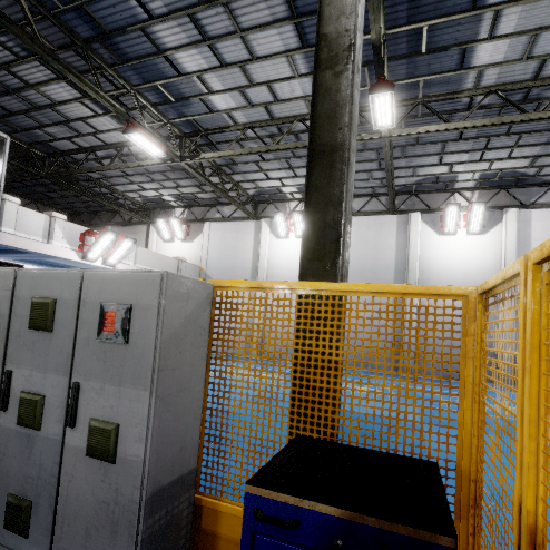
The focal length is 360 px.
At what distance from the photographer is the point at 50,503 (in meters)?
2.22

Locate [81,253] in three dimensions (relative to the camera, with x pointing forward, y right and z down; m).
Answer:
(13.70, -7.56, -0.81)

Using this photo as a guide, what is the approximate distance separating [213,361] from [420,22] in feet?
46.7

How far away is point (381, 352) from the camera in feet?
57.9

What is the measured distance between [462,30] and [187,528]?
442 inches

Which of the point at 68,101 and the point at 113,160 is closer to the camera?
the point at 68,101

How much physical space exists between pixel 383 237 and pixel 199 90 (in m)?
11.2

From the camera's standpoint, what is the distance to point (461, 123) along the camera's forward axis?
1086cm

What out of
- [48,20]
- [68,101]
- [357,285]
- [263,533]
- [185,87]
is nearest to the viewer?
[263,533]

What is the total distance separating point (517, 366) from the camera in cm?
150

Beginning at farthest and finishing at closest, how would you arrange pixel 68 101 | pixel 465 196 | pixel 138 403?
pixel 465 196 > pixel 68 101 > pixel 138 403

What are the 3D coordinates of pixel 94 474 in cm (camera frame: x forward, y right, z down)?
(214, -116, 128)

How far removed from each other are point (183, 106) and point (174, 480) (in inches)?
503

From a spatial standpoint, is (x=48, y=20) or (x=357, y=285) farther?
(x=48, y=20)

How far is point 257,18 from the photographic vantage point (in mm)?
8956

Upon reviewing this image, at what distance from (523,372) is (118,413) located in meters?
2.14

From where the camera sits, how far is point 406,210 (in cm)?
1841

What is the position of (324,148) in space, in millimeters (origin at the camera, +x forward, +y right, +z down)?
(3738, 492, -1267)

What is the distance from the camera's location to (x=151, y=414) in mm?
2099

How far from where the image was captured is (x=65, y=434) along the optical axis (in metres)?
2.29

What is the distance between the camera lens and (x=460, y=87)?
10929 mm

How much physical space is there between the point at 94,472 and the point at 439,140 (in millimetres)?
15012

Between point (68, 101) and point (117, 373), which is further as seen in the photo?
point (68, 101)
